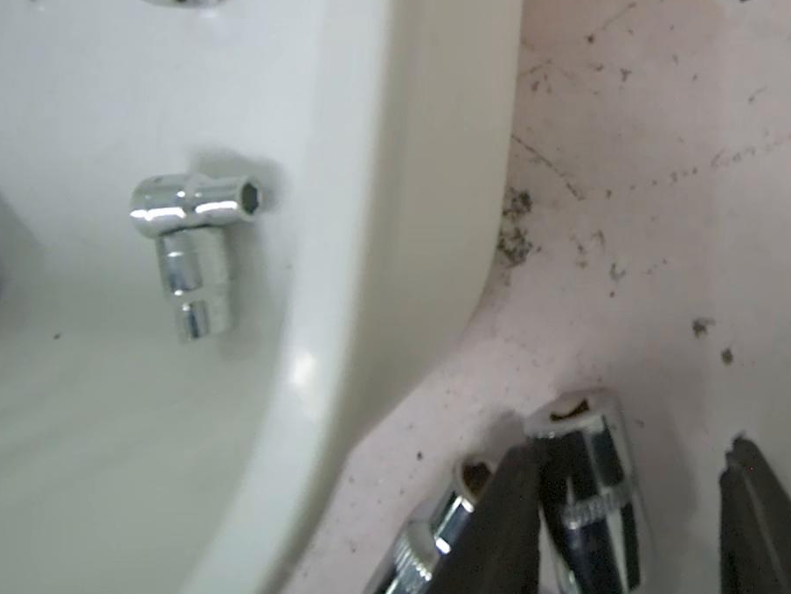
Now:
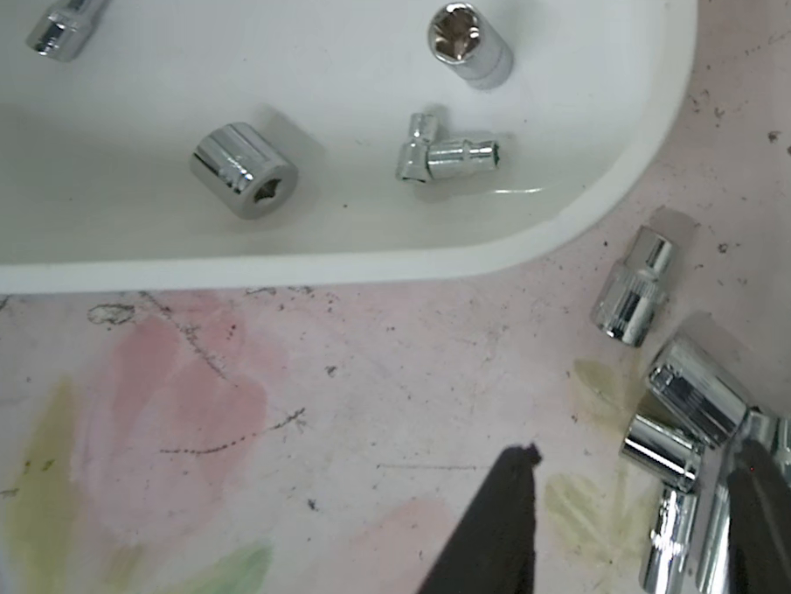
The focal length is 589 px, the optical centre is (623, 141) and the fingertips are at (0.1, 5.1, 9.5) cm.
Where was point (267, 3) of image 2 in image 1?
out of view
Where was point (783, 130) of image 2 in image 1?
[718, 320]
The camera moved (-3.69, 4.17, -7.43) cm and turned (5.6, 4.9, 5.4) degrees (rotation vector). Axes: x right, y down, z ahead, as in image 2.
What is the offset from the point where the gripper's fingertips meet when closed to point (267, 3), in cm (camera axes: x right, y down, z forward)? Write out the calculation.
In image 1: out of view, so can't triangulate
Depth by eye: about 19.2 cm
Right of the camera: about -11.7 cm
Down from the camera: about -4.2 cm
Offset = (right, down, depth) - fingertips = (-11.7, -4.2, 19.2) - (0.1, 5.1, 9.5) = (-11.8, -9.3, 9.7) cm
Between the fingers? no
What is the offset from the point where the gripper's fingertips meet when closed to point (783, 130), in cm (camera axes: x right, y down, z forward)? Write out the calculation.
In image 1: (718, 320)
Lens distortion: small
Corrected for the turn = (718, 320) rotated by (-5.6, -4.9, -5.4) degrees = (689, 375)
Parallax in y = 375 - 130 = 245 px
Pixels from centre = 375 - 141 = 234 px
Depth = (focal length * move down - pixels from centre * move ahead) / parallax = (589 * 4.17 - 234 * (-7.43)) / 245 = (2456.13 - (-1738.62)) / 245 = 4194.75 / 245 = 17.1 cm
Right of the camera = (x - centre x) * depth / focal length = (783 - 623) * 17.1 / 589 = 4.6 cm
Down from the camera = (y - centre y) * depth / focal length = (130 - 141) * 17.1 / 589 = -0.3 cm
Offset = (right, down, depth) - fingertips = (4.6, -0.3, 17.1) - (0.1, 5.1, 9.5) = (4.5, -5.4, 7.6) cm
Between the fingers? no
